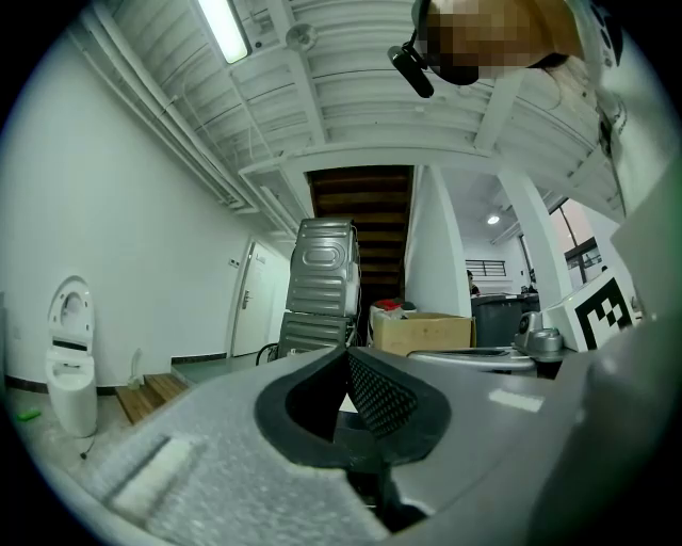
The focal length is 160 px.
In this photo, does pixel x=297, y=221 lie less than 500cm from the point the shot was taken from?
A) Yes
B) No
A)
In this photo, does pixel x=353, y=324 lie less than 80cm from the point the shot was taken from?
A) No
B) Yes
A)
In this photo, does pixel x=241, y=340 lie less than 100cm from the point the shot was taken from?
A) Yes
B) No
B)
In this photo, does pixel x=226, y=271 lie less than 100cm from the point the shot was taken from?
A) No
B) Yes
A)
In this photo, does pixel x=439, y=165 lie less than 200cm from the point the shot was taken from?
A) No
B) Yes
B)
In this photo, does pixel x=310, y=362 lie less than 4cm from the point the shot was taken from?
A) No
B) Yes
A)
